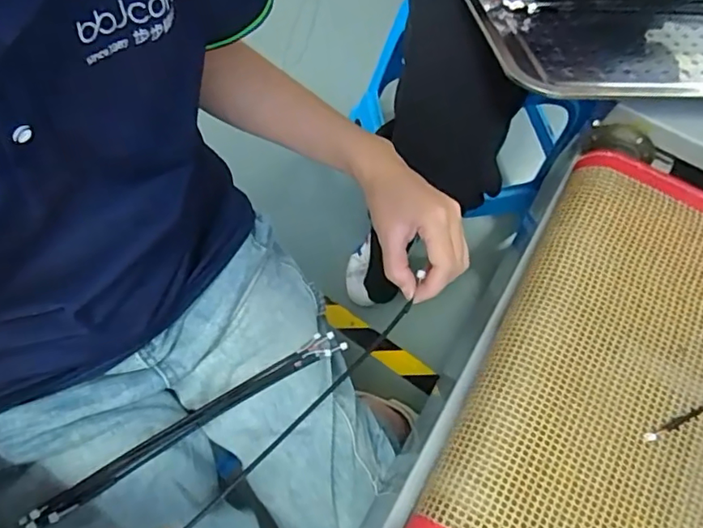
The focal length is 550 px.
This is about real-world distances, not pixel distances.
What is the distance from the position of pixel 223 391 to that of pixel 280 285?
0.368 ft

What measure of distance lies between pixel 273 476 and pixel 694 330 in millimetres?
376

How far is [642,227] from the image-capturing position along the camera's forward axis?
20.23 inches

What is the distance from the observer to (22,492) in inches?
15.58

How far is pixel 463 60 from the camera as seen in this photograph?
64.1 cm

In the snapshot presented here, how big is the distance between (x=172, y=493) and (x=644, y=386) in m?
0.383

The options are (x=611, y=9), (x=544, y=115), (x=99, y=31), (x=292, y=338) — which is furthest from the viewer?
(x=544, y=115)

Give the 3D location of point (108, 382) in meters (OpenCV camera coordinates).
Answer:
(-0.200, 0.097, 0.435)

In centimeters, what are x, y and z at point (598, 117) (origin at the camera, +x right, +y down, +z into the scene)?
(24.1, -14.5, 57.3)

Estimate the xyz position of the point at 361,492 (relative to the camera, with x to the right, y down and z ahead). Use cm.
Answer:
(0.8, 21.5, 52.5)

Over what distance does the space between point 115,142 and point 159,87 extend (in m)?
0.046

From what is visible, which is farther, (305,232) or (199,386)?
(305,232)

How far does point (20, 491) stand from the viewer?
0.396m

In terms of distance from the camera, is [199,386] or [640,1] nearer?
[199,386]

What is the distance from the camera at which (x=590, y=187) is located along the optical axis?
526mm

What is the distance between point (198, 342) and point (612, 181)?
0.399 metres

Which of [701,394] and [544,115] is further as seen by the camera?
[544,115]

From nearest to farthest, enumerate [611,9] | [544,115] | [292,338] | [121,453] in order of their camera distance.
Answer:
1. [121,453]
2. [292,338]
3. [611,9]
4. [544,115]

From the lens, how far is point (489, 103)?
624 mm

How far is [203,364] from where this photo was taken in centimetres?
47.5

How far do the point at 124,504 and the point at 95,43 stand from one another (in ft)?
1.105

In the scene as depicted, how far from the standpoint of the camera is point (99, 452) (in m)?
0.434

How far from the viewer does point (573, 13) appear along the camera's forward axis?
636 millimetres
